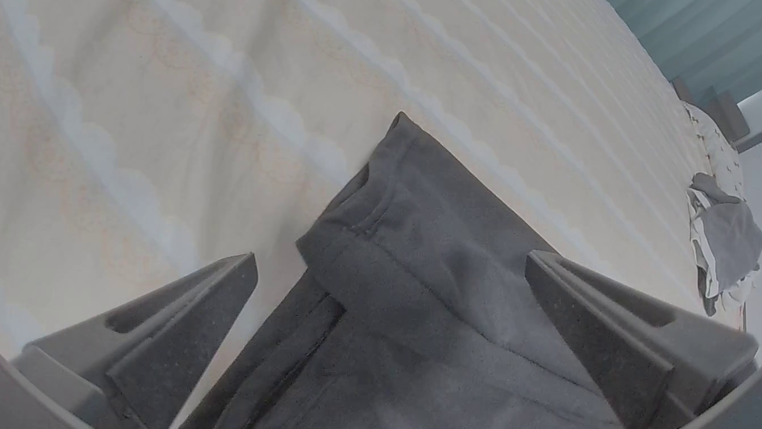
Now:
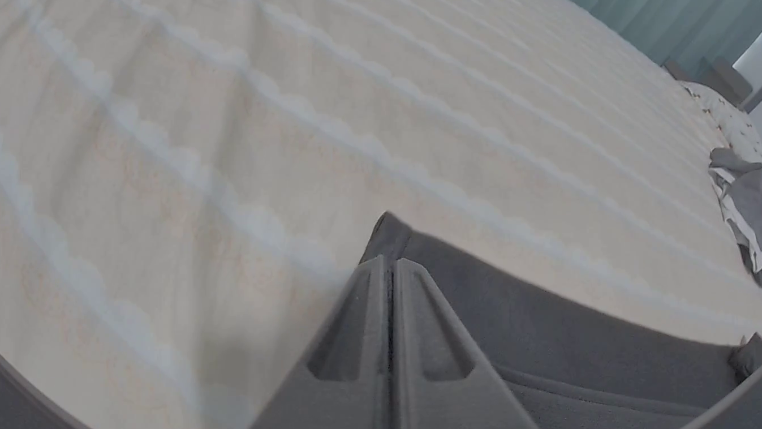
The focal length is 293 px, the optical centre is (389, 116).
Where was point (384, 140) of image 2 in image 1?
[407, 68]
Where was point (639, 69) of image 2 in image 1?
[648, 77]
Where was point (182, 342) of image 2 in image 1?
[189, 216]
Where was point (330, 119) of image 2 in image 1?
[360, 36]
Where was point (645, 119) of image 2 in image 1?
[642, 123]
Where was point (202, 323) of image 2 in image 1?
[212, 199]
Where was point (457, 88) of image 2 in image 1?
[480, 39]
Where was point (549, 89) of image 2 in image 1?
[562, 66]
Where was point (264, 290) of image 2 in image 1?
[277, 178]
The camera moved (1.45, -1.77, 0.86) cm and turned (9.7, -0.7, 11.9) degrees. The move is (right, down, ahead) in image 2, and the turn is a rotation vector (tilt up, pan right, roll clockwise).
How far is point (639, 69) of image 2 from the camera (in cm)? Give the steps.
Match in image 1: (648, 77)
Lens distortion: too large to triangulate
Depth: about 71.8 cm
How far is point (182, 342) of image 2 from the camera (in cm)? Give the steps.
Match in image 1: (189, 216)
Lens distortion: too large to triangulate
Depth: about 8.1 cm
